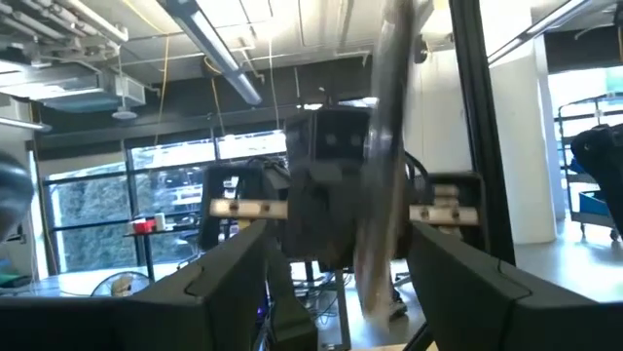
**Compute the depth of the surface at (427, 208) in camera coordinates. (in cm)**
Roughly 20 cm.

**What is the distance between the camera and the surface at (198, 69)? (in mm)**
Approximately 4294 mm.

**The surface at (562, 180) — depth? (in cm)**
Close to 399 cm.

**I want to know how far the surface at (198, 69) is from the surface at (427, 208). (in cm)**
Approximately 466 cm.

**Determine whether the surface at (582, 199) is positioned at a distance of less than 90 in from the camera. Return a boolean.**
False

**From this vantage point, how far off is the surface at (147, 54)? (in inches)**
150 in.

